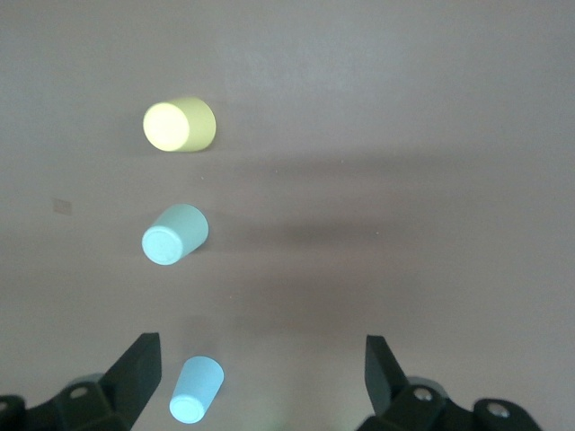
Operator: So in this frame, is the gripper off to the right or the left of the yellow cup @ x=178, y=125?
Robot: right
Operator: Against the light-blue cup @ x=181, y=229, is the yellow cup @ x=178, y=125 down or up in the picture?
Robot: up
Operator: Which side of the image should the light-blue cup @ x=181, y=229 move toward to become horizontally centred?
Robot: right
